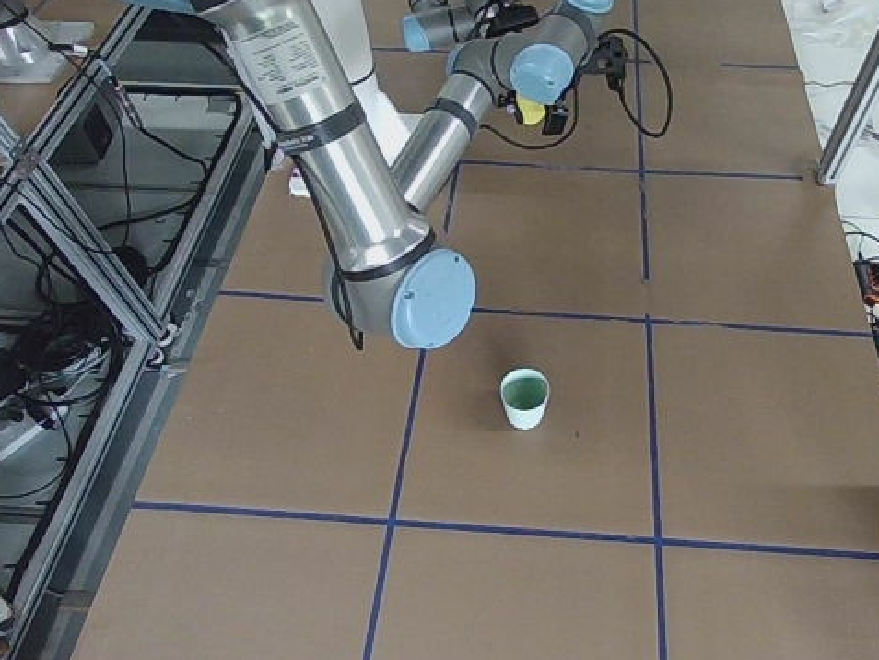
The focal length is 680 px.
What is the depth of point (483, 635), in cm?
93.3
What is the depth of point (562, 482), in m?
1.06
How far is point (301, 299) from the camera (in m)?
1.26
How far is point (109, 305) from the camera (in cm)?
195.4
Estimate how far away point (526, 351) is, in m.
1.20
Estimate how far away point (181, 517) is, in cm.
102.8
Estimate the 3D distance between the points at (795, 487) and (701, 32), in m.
1.25
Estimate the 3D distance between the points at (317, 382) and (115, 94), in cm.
126.1
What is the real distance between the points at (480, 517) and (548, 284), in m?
0.46
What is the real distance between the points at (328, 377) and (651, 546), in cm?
59.7
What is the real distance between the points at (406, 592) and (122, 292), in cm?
146.5
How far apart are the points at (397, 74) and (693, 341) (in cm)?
99.4
